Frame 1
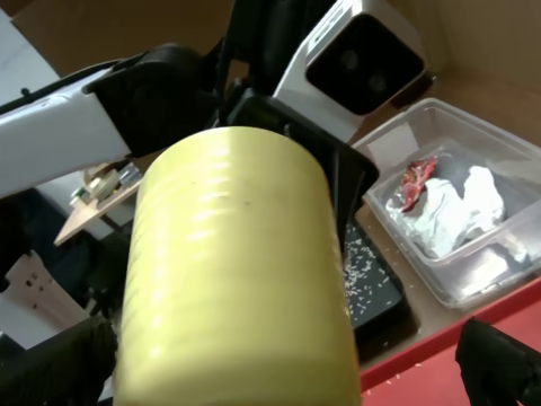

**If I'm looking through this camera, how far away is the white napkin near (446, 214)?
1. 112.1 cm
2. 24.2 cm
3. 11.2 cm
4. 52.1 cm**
4

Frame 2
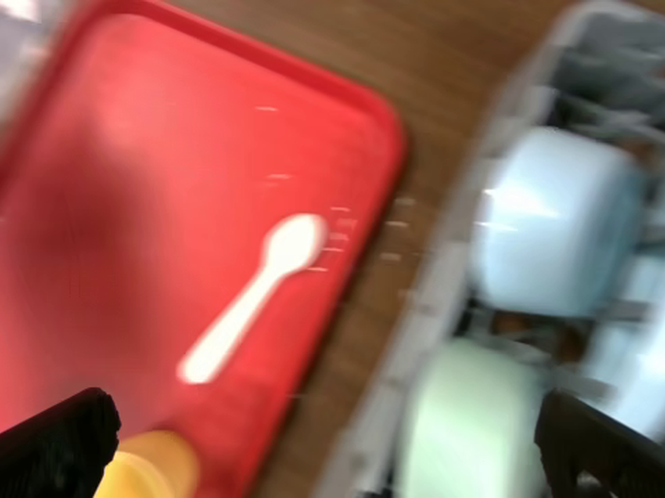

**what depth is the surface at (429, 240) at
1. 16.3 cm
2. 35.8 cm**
2

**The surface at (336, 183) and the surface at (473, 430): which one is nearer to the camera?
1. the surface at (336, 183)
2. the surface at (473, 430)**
2

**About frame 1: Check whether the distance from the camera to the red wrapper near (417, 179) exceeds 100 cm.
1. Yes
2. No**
2

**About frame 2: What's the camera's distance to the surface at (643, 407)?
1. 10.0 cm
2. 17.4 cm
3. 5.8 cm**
2

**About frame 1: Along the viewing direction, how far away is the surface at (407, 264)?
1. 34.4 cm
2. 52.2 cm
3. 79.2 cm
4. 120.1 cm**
2

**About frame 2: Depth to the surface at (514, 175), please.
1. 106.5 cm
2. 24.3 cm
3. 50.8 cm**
2

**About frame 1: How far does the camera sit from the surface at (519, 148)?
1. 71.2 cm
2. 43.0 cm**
2

